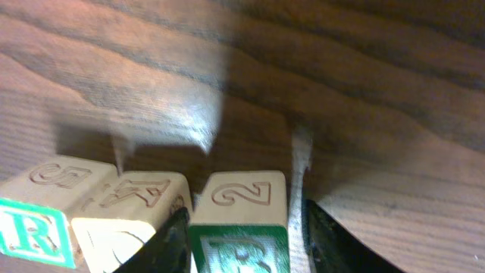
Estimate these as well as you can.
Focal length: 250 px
A scanner reads this picture one horizontal line at a time, beginning with the top line. Which of the green block at (235,249) or the pale block at (42,194) does it reach first?
Answer:
the pale block
Scanning the image like a line of English text, which would you come to first, the green block at (235,249) or the pale block at (42,194)?
Answer:
the pale block
If a flashlight at the pale block at (42,194) were aimed straight at the green block at (235,249), which way across the photo would its beam point, right or left?
Answer:
right
